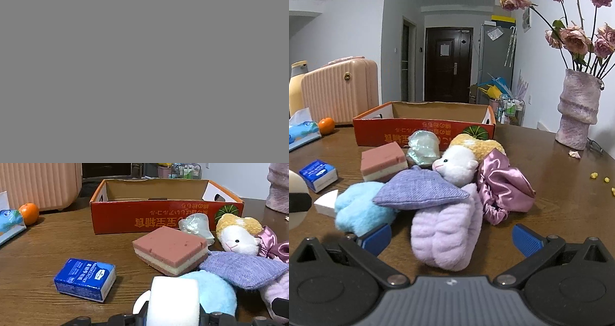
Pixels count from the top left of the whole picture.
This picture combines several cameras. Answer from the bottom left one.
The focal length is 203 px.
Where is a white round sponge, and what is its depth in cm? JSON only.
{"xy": [171, 318], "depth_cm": 10.6}
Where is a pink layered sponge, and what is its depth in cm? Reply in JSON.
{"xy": [170, 251], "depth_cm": 28.6}
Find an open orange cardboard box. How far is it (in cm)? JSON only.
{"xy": [162, 210], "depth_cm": 39.5}
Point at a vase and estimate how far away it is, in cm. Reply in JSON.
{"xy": [285, 177], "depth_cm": 56.1}
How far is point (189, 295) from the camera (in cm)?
11.6
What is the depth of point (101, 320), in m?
0.222
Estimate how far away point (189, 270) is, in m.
0.288
